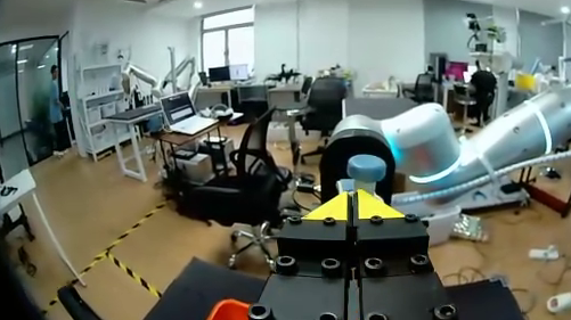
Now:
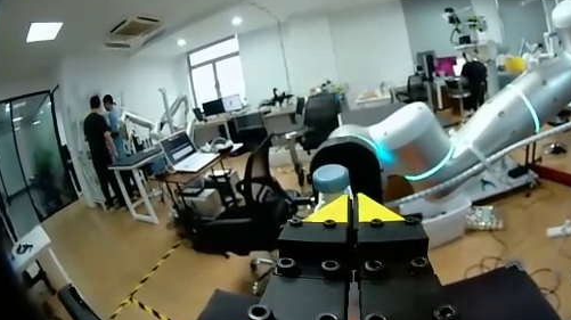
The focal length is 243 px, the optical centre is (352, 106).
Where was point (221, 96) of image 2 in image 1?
[229, 63]
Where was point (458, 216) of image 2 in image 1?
[445, 222]
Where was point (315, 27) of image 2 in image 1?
[333, 10]
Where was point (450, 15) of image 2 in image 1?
[471, 21]
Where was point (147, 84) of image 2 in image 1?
[157, 42]
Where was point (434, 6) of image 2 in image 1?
[455, 9]
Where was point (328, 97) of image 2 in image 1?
[336, 81]
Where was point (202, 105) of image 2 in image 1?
[208, 69]
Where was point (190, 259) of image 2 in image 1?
[172, 221]
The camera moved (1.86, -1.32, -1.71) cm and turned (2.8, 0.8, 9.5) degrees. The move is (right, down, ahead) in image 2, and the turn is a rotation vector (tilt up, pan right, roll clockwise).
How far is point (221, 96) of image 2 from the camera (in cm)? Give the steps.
Same point in image 1: (229, 63)
Lens distortion: too large to triangulate
Depth by eye: about 511.1 cm
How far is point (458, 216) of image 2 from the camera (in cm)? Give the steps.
Same point in image 1: (445, 222)
Lens distortion: too large to triangulate
Depth by eye: about 129.6 cm
